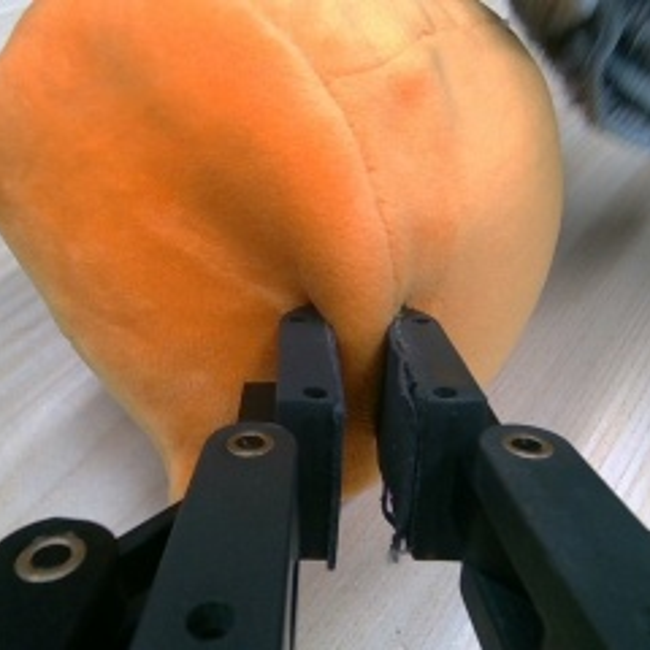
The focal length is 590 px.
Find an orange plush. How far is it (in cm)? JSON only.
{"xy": [228, 161], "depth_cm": 9.2}
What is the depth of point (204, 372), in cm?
11.0
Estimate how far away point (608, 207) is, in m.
0.236
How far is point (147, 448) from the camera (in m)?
0.161
